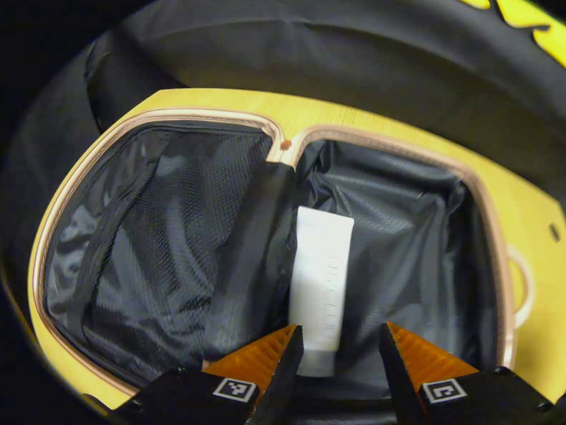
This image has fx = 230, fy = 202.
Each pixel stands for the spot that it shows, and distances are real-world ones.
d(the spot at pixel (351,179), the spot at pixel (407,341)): 7.7 inches
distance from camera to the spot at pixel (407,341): 3.5 inches
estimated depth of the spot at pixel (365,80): 10.8 inches
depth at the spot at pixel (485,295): 5.1 inches
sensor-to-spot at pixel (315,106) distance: 13.1 inches
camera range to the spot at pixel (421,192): 9.2 inches
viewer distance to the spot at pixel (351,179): 9.5 inches
